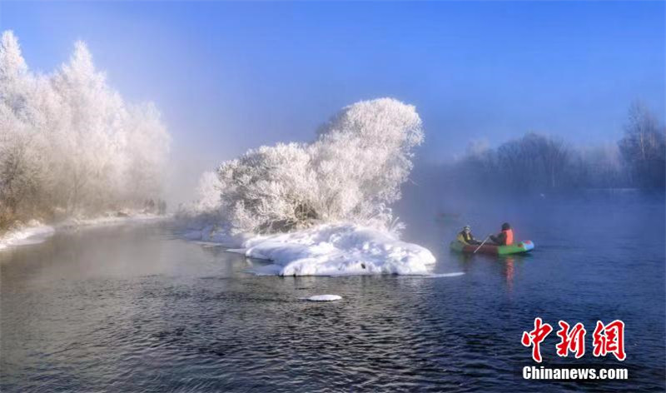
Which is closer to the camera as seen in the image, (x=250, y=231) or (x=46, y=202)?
(x=250, y=231)

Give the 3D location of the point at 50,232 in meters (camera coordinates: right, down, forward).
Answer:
(-31.30, 4.01, 56.16)

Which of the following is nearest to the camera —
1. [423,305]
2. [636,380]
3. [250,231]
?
[636,380]

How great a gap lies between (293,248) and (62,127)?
45.9 metres

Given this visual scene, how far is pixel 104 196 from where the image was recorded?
7862 centimetres

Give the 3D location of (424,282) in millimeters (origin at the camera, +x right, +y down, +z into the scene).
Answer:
(4517, 4270, 25125)

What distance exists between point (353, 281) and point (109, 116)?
2553 inches

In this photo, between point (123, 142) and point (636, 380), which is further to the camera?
point (123, 142)

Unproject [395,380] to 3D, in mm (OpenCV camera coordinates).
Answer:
(1599, 4753, 13070)

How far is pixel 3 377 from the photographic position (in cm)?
1389

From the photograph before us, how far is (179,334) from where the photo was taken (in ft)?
57.3

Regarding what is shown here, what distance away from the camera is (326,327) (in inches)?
705

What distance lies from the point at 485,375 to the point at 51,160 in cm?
5899

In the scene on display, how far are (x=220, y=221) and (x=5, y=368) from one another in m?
43.1

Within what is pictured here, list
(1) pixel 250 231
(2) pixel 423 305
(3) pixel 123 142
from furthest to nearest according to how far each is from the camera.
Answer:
(3) pixel 123 142
(1) pixel 250 231
(2) pixel 423 305

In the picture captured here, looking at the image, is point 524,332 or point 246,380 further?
point 524,332

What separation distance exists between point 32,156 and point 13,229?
7.90m

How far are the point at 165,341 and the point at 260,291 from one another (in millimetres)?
7764

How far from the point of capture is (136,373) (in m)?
13.9

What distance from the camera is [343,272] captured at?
27.6 m

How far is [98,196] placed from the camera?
252 ft

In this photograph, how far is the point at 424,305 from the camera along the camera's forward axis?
20641 mm

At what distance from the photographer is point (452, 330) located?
17.2 m
